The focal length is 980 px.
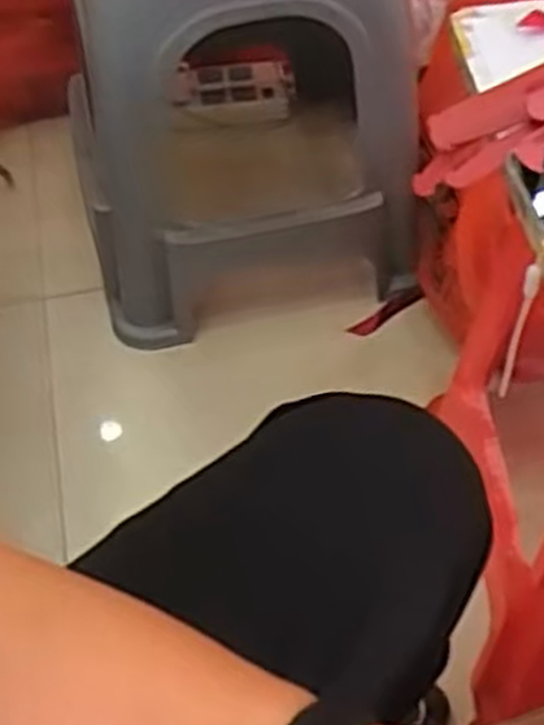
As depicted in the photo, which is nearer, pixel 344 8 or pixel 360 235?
pixel 344 8

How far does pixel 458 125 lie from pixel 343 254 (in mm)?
441

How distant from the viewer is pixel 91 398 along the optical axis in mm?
1169

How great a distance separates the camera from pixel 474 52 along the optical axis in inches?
26.95

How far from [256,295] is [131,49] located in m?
0.33

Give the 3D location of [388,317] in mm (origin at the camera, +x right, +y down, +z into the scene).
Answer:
(139, -54, 1147)

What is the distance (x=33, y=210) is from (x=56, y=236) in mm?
60

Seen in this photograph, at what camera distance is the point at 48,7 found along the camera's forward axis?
1.23 metres

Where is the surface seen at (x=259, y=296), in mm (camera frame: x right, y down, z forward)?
(-14, -80, 1175)

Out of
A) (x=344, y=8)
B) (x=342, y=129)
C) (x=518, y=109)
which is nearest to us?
(x=518, y=109)

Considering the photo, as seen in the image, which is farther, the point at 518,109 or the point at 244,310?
the point at 244,310

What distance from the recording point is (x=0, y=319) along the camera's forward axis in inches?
46.65

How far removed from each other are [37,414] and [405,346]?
0.44 m

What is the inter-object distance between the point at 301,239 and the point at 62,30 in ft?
1.53

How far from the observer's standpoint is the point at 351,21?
0.92 meters

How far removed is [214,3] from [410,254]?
39.7cm

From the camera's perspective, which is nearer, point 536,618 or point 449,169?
point 449,169

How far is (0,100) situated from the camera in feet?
4.46

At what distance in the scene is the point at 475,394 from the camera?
889mm

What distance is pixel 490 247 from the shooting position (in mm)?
871

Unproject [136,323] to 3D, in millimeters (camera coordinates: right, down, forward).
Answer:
(-153, -45, 1138)

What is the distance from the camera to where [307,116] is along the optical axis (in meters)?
1.33

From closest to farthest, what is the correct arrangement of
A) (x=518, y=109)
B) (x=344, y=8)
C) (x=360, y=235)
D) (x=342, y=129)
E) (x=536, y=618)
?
(x=518, y=109), (x=536, y=618), (x=344, y=8), (x=360, y=235), (x=342, y=129)
